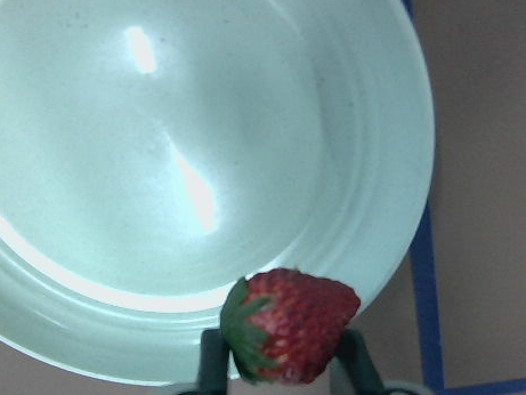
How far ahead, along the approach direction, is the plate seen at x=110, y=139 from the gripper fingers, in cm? Estimated 3.8cm.
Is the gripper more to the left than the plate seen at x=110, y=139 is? Nope.
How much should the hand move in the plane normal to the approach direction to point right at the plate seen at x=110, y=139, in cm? Move the gripper 5.9cm left and 6.4cm up.
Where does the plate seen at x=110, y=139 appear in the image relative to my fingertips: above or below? The plate seen at x=110, y=139 appears above the fingertips in the image.
